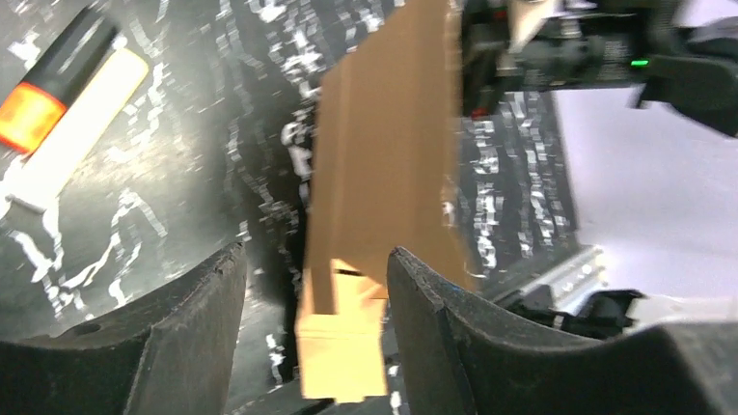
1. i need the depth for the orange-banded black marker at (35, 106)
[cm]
24.5 cm
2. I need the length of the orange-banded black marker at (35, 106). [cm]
10.3 cm
